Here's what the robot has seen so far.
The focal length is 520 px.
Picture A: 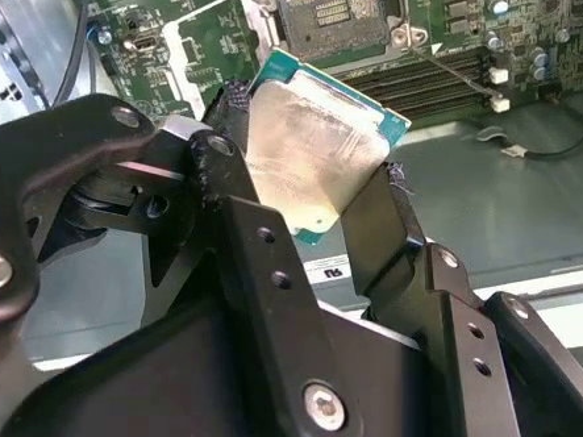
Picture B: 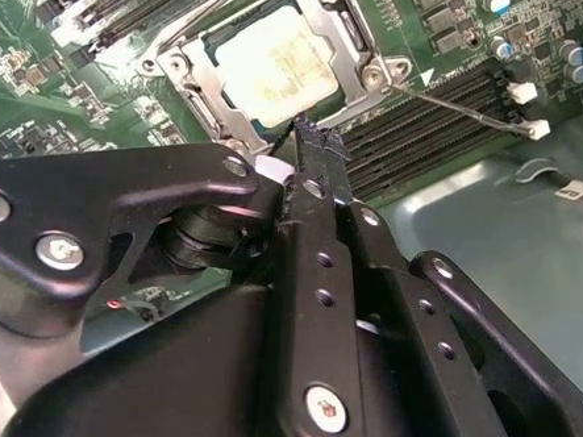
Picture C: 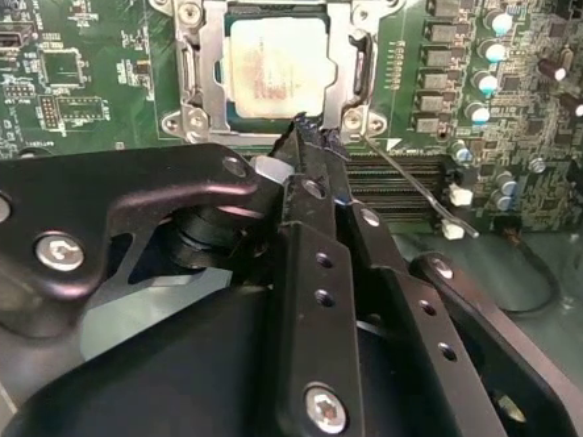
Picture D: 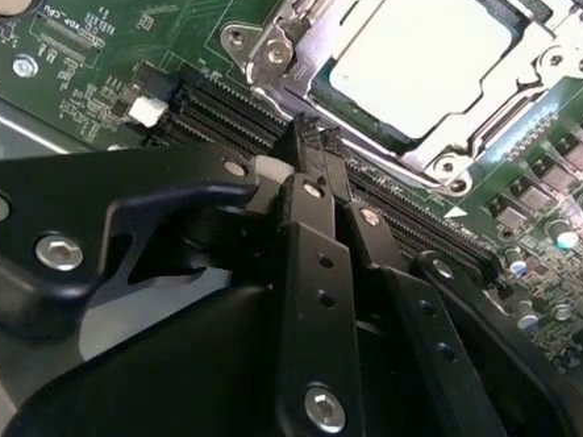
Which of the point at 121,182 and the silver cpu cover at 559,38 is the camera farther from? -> The silver cpu cover at 559,38
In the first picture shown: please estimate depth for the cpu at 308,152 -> 145 mm
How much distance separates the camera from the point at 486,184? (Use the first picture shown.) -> 295 mm
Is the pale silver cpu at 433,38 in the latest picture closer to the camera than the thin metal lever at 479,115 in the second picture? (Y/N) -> Y
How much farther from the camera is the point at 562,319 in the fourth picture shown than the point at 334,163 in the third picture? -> 80 mm
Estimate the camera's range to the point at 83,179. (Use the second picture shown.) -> 83 mm
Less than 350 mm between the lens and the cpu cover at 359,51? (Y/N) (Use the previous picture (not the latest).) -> Y
